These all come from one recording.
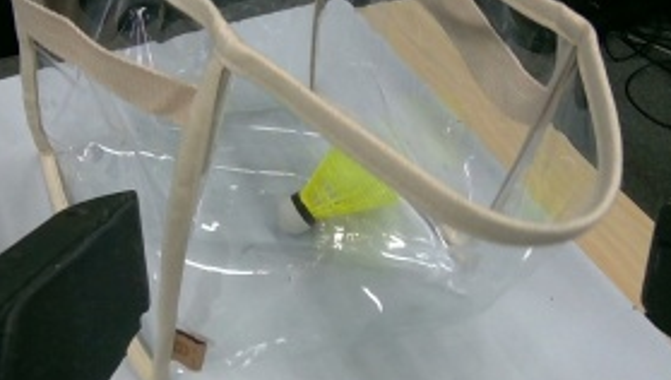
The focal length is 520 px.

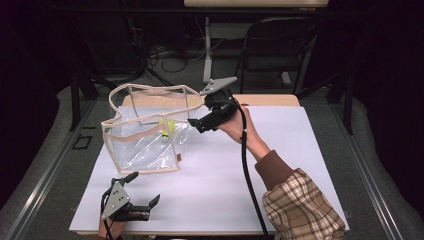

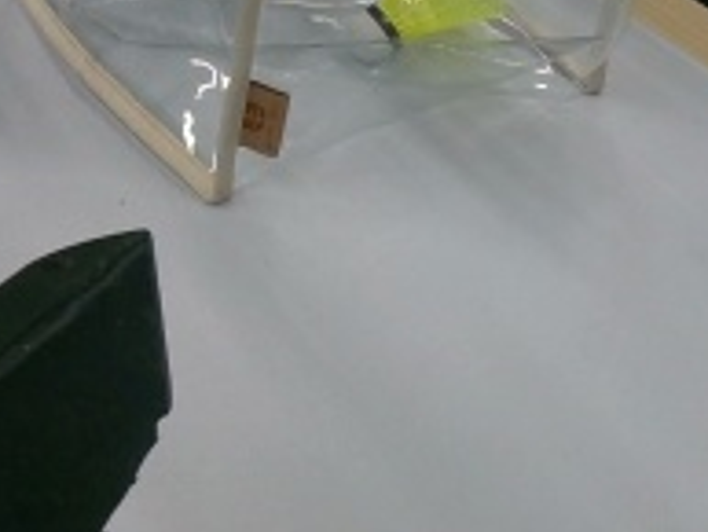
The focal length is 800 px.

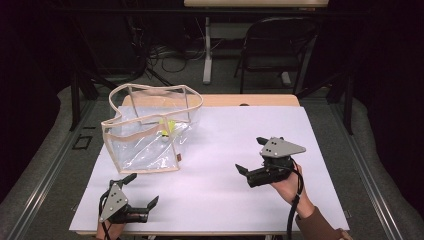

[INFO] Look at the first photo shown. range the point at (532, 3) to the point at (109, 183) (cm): 30
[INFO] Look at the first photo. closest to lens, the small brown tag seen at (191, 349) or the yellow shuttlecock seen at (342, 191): small brown tag
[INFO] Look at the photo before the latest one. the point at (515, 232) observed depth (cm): 35
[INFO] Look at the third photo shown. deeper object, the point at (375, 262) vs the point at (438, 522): point at (375, 262)
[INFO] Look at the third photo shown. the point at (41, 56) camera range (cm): 42
